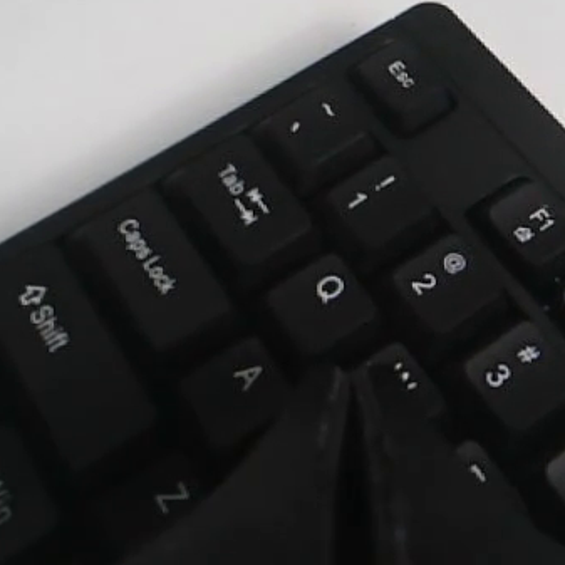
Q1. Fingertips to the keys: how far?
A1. about 48 mm

